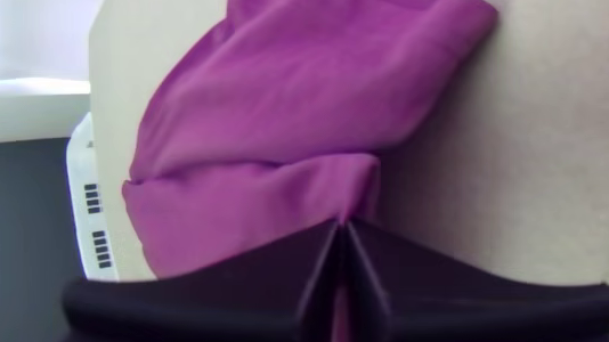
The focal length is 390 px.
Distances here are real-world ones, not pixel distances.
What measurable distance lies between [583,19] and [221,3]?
0.22 meters

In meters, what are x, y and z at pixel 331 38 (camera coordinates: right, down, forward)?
(0.010, -0.053, 0.151)

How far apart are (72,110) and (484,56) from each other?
1292 millimetres

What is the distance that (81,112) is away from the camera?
1.16 metres

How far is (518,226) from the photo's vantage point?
12.2 centimetres

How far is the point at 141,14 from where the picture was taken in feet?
1.21

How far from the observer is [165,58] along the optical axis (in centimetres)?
32.1

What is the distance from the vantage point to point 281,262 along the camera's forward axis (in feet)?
0.23

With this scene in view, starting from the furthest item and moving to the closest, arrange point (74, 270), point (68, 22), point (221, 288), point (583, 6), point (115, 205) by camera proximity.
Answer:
point (74, 270) > point (68, 22) > point (115, 205) > point (583, 6) > point (221, 288)

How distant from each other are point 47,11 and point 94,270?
2.165 ft

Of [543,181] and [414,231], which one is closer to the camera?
[543,181]

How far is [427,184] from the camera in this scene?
14.8 cm

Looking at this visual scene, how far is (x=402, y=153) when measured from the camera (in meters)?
0.15

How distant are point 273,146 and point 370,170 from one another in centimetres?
4.7

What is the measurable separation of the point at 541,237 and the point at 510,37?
0.07 metres

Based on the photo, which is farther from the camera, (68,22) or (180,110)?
(68,22)

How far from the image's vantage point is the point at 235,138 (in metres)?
0.17

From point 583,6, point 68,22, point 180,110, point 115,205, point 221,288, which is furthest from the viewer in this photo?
point 68,22

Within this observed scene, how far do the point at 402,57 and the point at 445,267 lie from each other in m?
0.08

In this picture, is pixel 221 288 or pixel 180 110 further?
pixel 180 110

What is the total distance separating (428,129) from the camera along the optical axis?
0.473ft

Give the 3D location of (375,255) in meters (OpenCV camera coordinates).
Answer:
(0.013, 0.016, 0.071)

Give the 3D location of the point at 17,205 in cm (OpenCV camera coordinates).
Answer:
(-111.2, 16.9, 121.3)
